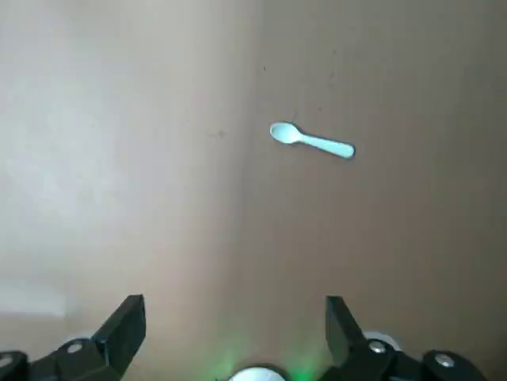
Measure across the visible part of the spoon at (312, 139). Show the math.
Real size ≈ 15.8 cm
Edges: (270, 129), (354, 149)
Size in the image = sqrt((354 - 270)^2 + (149 - 129)^2) = 86 px
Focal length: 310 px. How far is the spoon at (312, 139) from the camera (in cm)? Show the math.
Depth = focal length * real size / size in the image = 310 * 15.8 / 86 = 57.0 cm
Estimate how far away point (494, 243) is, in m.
0.60
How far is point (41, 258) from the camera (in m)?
0.63
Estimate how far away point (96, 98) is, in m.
0.54
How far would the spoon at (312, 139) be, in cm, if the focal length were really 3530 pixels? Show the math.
Depth = focal length * real size / size in the image = 3530 * 15.8 / 86 = 648.5 cm
